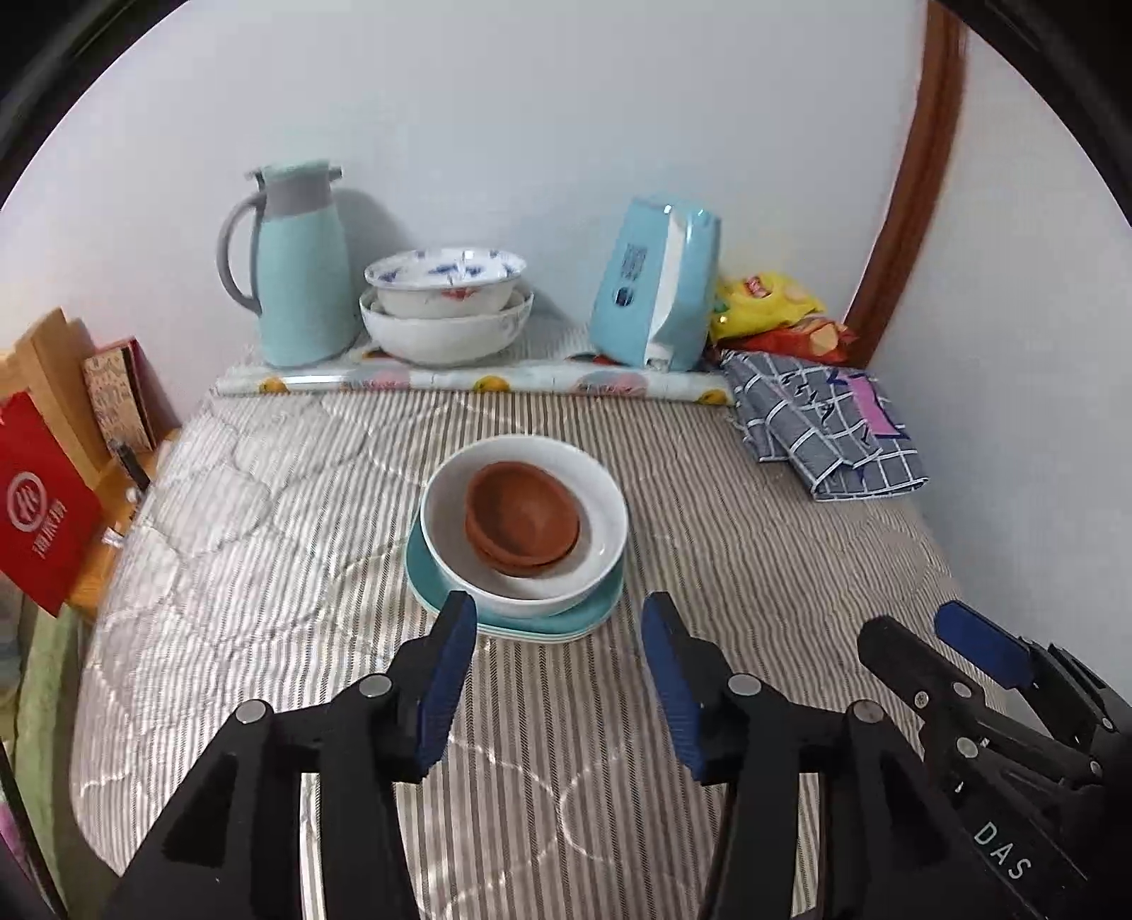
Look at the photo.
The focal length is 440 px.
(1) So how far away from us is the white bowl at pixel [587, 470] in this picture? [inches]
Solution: 11.3
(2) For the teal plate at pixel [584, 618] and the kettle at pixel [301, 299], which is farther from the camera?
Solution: kettle
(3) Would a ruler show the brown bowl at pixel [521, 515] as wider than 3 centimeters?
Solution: Yes.
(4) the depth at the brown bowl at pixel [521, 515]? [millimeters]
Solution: 278
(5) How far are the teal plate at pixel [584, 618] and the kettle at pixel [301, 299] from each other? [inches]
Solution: 17.1
